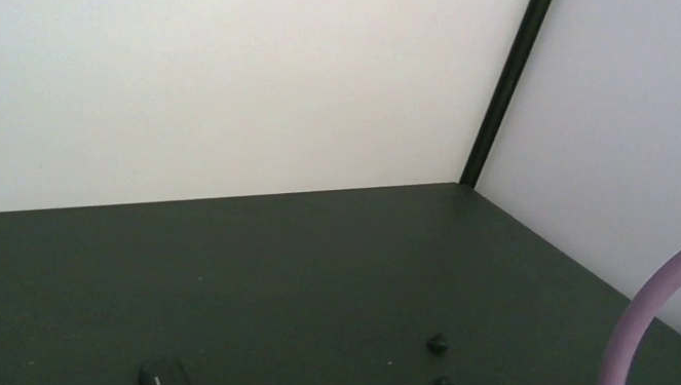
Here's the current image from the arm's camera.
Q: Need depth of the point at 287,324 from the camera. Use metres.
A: roughly 0.51 metres
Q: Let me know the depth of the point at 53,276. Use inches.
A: roughly 19 inches
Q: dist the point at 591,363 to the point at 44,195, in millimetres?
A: roughly 771 millimetres
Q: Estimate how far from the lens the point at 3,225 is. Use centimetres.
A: roughly 56 centimetres
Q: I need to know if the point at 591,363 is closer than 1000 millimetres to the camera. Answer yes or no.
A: yes
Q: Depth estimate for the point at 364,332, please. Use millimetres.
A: roughly 525 millimetres
